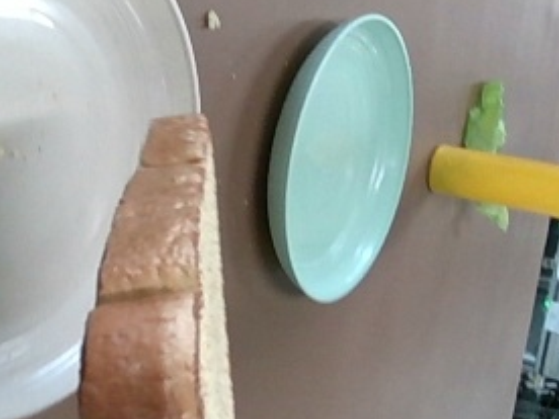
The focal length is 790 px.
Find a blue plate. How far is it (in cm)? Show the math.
Position in the image: (341, 148)
Opposite edges: (316, 298), (363, 16)
Size in pixels = sqrt((363 - 316)**2 + (298 - 16)**2) = 286 px
True size ~ 19.5 cm
Depth = focal length * true size / size in pixels = 790 * 19.5 / 286 = 53.9 cm
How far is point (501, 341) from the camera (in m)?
1.293
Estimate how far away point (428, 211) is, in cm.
81.1
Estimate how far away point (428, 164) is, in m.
0.781
